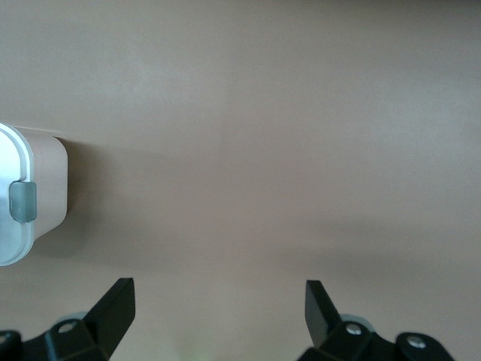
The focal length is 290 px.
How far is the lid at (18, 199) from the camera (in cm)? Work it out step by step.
True size ≈ 20.9 cm
Opposite edges: (18, 131), (18, 259)
Size in pixels = 259 - 131 = 128 px
Distance from the camera = focal length × true size / size in pixels = 290 × 20.9 / 128 = 47.4 cm
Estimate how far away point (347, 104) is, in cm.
55.8
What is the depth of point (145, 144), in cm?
58.6
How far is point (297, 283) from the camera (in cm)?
62.1
